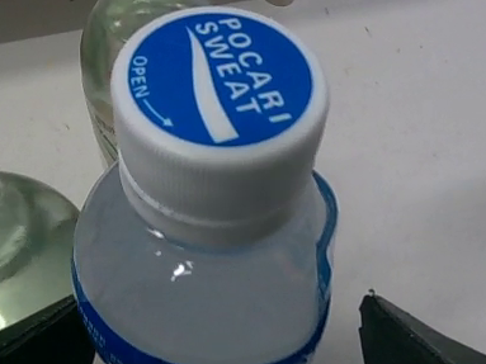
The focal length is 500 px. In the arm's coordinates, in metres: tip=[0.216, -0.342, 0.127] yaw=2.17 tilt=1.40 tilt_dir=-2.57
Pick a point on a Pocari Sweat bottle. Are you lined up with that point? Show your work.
Pocari Sweat bottle: at (213, 255)
Spot straight below the gripper: (228, 303)
Error right in the picture: about -0.008 m
Error up in the picture: about -0.019 m, after correcting for the viewing angle (in raw pixels, the point is above the landing spot)
Picture right, in the arm's axes = (cos(yaw), sin(yaw)) = (cos(2.17), sin(2.17)) = (-0.564, 0.826)
Picture up, in the arm's axes = (-sin(yaw), cos(yaw)) = (-0.826, -0.564)
Move = error right * picture right + error up * picture up = -0.008 * (-0.564, 0.826) + (-0.019) * (-0.826, -0.564) = (0.020, 0.004) m
Goal = tip + move = (0.216, -0.342) + (0.020, 0.004) = (0.236, -0.338) m
Length of the move = sqrt(0.020^2 + 0.004^2) = 0.02040 m
Lined up (within 0.02 m)? 0.02040 >= 0.02, so no
